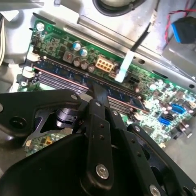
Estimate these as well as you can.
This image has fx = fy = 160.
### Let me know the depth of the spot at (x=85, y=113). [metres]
0.112 m

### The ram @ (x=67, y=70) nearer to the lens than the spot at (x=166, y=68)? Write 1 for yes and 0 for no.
1

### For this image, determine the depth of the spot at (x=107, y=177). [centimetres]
6.1 cm

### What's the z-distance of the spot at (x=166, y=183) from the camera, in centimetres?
8.7 cm

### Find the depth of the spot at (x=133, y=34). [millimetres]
193 mm

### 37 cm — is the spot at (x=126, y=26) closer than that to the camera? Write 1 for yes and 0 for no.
1

